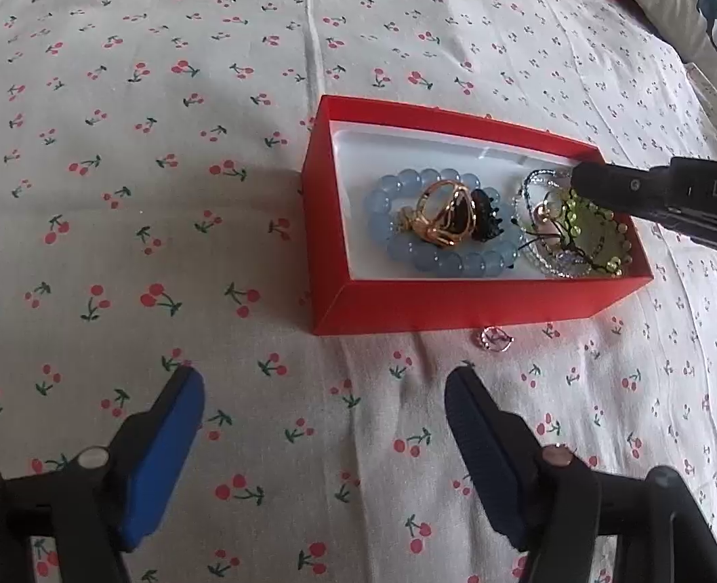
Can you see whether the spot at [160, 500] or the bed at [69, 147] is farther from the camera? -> The bed at [69, 147].
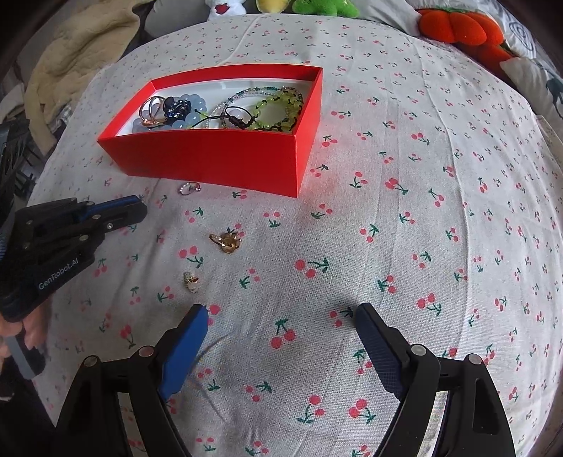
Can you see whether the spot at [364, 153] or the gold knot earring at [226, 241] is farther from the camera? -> The spot at [364, 153].
